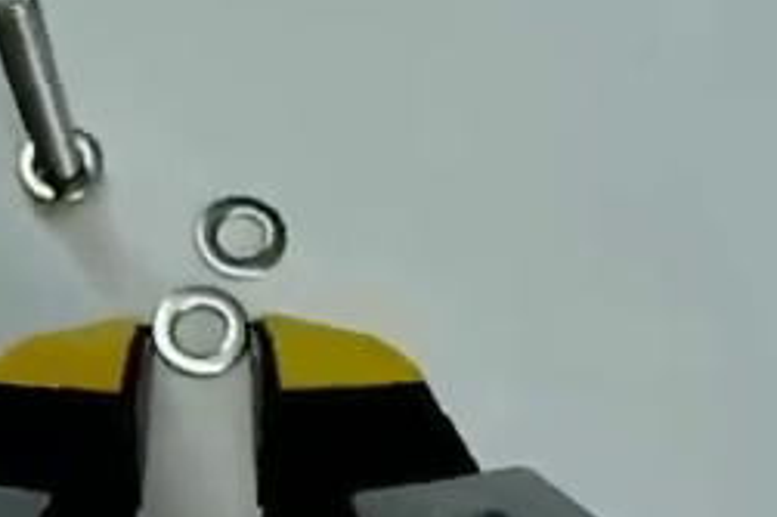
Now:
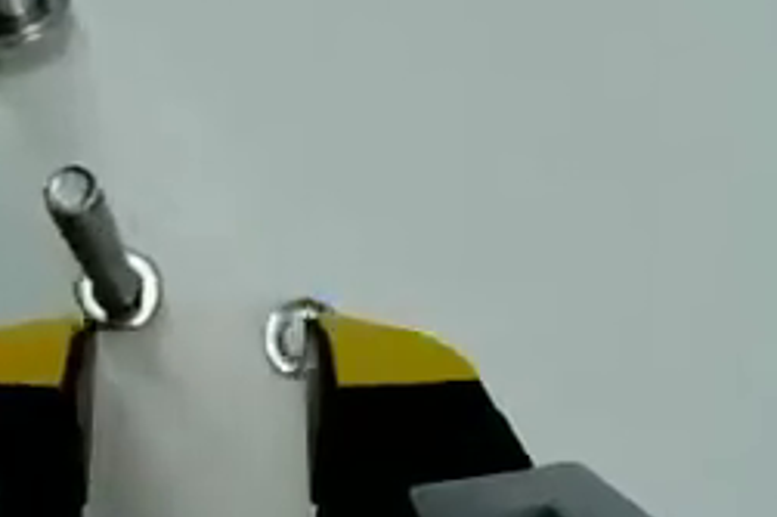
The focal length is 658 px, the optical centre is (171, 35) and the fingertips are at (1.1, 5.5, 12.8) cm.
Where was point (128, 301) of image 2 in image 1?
[71, 172]
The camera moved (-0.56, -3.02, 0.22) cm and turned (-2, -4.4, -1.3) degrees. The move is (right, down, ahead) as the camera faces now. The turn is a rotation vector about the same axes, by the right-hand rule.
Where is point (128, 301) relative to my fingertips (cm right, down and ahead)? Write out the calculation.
In image 1: (71, 172)
Lens distortion: too large to triangulate
Depth ≈ 13.6 cm
Right of the camera ≈ -0.9 cm
Down from the camera ≈ 5.8 cm
Offset = (right, down, depth) - fingertips = (-0.9, 5.8, 13.6) - (1.1, 5.5, 12.8) = (-2.0, 0.3, 0.8) cm
Would the fingertips close on that exact spot? maybe
